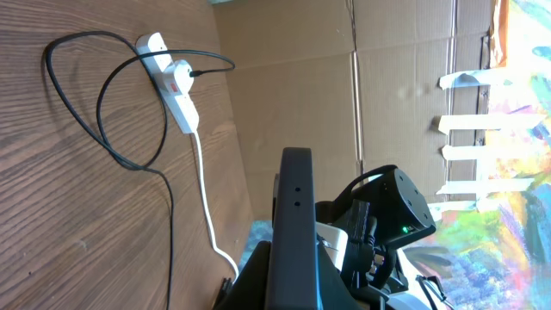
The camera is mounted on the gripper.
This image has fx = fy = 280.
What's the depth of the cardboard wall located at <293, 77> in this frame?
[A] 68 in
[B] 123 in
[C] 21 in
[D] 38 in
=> D
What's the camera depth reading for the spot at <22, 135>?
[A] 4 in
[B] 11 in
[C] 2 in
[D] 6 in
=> B
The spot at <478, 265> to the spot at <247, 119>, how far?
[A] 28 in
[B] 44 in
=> B
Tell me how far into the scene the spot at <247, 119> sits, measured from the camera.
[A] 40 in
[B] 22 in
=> A
